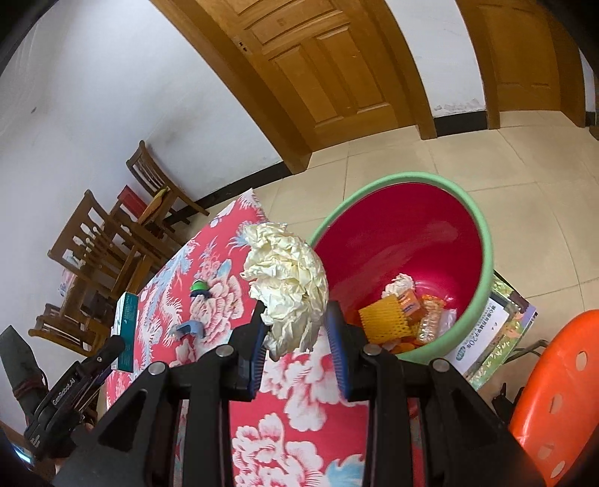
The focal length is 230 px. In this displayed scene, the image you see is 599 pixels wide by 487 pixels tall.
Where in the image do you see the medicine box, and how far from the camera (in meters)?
[125, 326], 0.184 meters

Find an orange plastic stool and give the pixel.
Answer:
(558, 393)

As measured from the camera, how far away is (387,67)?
931 millimetres

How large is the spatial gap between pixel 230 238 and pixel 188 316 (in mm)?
148

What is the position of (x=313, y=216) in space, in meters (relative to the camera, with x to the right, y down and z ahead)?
(0.086, -0.168, 1.191)

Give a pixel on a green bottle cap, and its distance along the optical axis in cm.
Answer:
(198, 287), 31.8 cm

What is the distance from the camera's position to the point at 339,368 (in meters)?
0.08

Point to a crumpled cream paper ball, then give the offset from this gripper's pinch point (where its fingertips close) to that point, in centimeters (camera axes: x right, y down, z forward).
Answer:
[288, 277], offset (-0.5, -2.2, -1.6)

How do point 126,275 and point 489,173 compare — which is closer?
point 489,173

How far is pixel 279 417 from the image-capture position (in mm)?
165

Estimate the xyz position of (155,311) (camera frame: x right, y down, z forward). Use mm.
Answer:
(-284, 127, 389)

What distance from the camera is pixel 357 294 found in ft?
1.38

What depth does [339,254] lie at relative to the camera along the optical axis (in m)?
0.35

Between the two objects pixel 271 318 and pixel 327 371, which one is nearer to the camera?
pixel 271 318

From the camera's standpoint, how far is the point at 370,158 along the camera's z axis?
1.21 metres

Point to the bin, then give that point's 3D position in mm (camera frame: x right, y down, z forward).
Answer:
[483, 224], at (183, -24, 172)

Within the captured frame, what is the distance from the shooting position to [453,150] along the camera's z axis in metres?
0.91

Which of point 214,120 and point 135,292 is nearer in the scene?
point 135,292

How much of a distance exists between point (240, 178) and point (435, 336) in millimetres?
1653

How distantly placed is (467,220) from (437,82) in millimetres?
1099

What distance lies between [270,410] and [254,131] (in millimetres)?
1465

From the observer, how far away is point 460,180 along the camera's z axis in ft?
2.64
